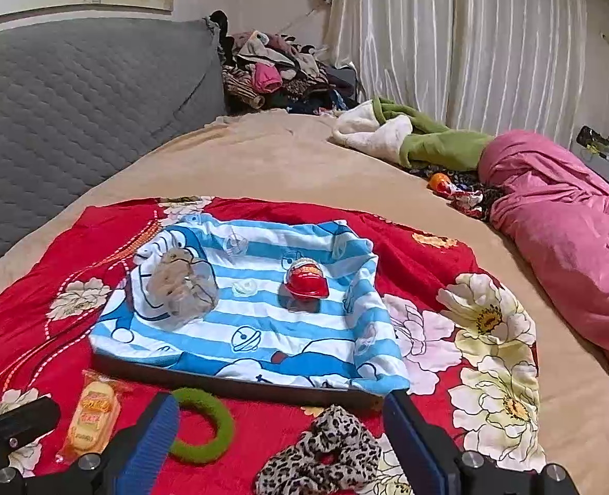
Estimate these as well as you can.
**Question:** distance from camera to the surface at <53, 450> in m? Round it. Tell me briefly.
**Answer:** I'd estimate 0.2 meters.

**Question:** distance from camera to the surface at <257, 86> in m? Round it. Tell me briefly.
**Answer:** I'd estimate 1.6 meters.

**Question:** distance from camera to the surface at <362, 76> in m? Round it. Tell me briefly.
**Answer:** I'd estimate 2.2 meters.

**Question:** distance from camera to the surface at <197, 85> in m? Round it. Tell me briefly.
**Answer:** I'd estimate 1.3 meters.

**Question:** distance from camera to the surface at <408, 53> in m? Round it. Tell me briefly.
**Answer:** I'd estimate 2.0 meters.

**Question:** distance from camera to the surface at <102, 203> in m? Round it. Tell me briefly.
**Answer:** I'd estimate 0.7 meters.

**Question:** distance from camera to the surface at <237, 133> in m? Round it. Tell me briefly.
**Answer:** About 1.2 meters.

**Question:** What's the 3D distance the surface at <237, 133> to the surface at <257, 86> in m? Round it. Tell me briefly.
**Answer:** Estimated: 0.6 meters.

